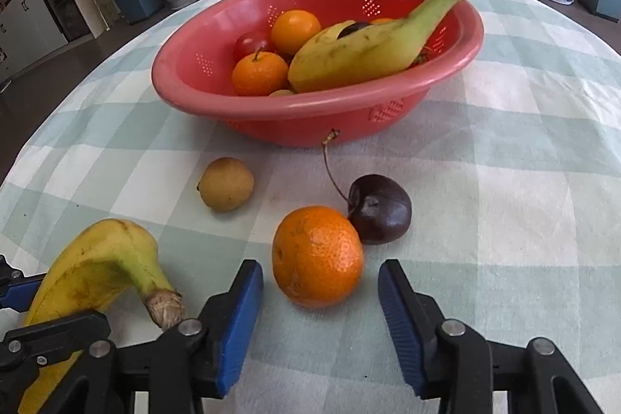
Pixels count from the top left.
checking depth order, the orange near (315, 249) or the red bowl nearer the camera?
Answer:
orange
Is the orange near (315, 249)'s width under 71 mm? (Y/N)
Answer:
Y
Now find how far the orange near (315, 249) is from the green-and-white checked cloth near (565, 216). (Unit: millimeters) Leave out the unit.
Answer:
128
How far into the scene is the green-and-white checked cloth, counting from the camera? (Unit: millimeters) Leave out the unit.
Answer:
125
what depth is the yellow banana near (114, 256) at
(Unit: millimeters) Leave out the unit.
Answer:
106
